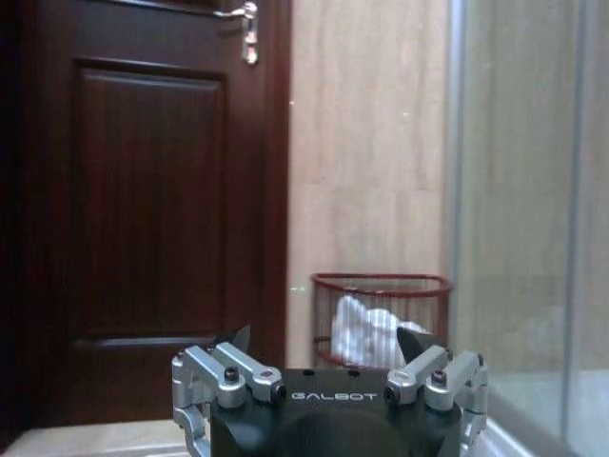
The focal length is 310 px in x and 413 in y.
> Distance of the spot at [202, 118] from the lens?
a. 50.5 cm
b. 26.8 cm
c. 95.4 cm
c
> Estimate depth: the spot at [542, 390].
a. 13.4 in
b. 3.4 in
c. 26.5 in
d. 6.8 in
c
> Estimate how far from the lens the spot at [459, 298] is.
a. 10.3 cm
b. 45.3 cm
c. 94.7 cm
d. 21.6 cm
c
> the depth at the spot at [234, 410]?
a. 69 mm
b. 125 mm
b
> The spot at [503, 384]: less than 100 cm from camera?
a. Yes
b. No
a
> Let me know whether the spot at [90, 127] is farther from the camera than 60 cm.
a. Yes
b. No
a
